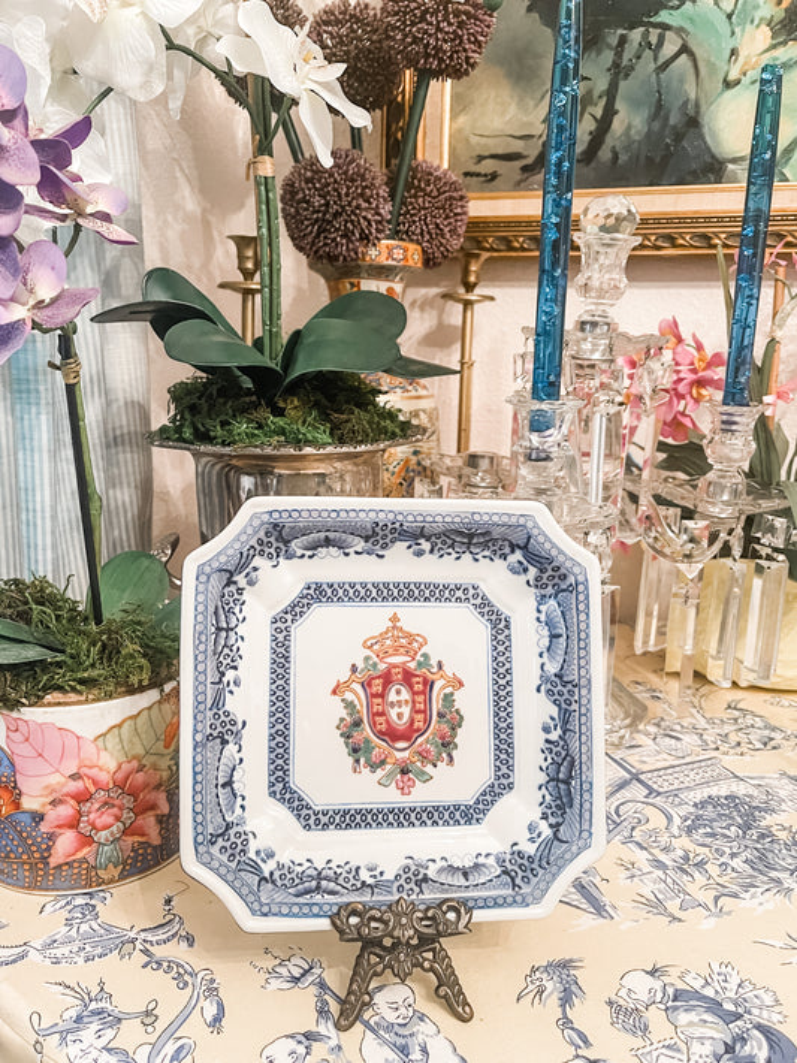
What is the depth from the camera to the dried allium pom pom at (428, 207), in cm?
82.7
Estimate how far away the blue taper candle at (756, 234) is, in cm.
61.6
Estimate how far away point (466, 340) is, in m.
0.967
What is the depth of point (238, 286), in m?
0.799
